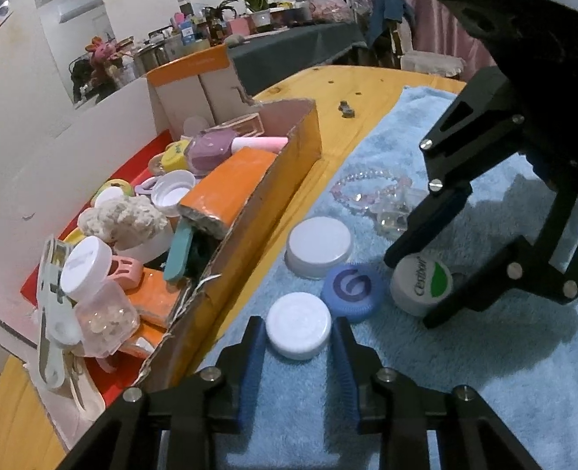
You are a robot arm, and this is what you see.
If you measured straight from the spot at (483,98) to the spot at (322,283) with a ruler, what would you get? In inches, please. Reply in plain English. My estimate is 5.5in.
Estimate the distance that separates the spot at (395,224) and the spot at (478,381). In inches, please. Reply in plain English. I get 4.2in.
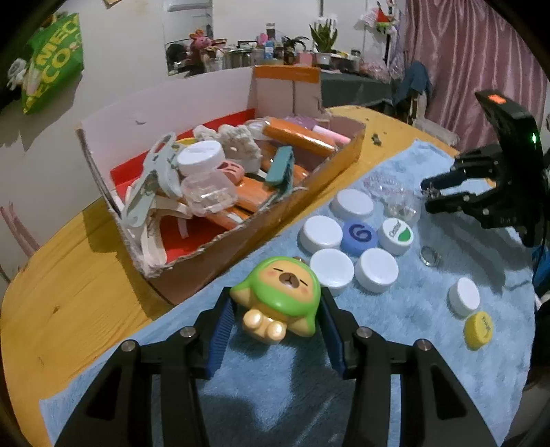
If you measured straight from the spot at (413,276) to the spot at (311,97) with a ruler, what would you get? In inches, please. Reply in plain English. My estimate is 10.0in.
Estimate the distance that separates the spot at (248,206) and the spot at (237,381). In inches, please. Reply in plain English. I get 4.4in.
